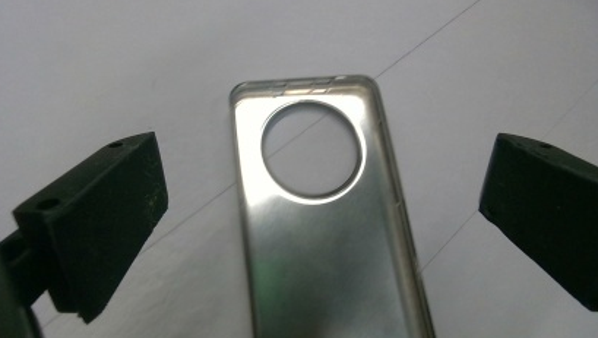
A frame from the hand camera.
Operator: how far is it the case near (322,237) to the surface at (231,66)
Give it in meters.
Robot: Around 0.106 m
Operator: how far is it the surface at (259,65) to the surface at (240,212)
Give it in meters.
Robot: Around 0.084 m
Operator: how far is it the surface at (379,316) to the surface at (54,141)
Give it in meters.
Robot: Around 0.177 m
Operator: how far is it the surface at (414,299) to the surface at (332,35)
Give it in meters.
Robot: Around 0.153 m
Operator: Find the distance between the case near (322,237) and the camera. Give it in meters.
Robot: Around 0.155 m
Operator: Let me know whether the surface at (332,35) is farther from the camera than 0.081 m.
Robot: Yes
